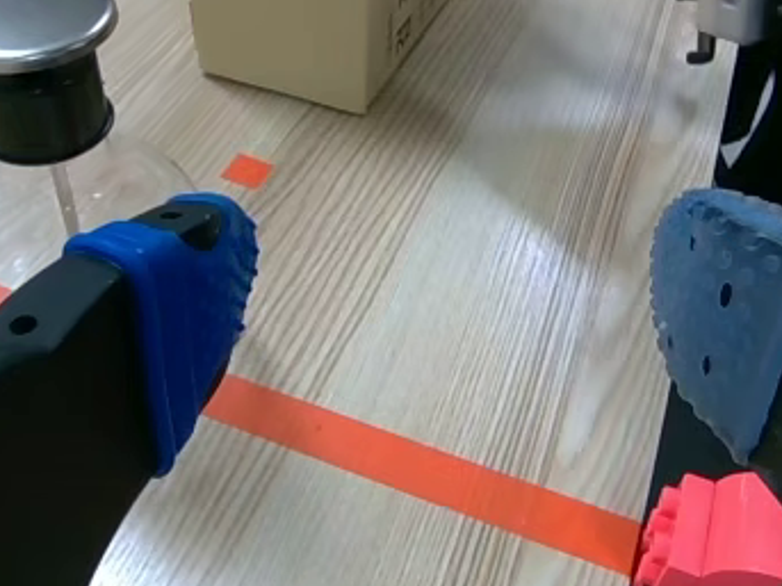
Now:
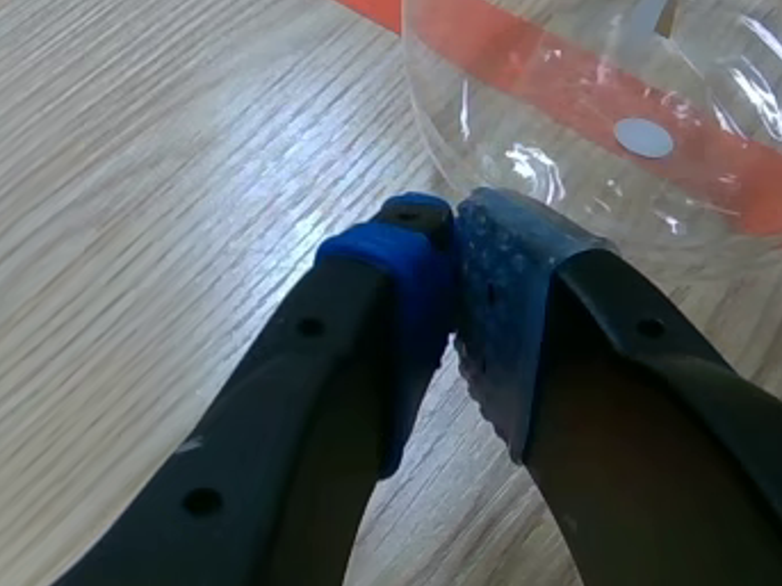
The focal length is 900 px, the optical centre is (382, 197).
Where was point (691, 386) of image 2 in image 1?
on the gripper
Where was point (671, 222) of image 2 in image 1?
hidden
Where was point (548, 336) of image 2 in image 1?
on the gripper
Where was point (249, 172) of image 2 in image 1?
out of view
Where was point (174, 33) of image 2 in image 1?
out of view
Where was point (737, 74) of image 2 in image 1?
hidden
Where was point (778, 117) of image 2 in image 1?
hidden
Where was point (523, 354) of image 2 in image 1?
on the gripper
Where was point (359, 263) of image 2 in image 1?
on the gripper
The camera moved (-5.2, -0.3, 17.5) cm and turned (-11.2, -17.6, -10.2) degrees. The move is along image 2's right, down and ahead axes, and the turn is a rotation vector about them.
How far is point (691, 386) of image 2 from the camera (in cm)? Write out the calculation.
Match in image 1: it moves with the camera, so can't triangulate
Estimated depth: about 8.0 cm
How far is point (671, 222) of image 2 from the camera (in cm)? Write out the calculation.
Match in image 1: hidden, so can't triangulate
Estimated depth: about 17.3 cm
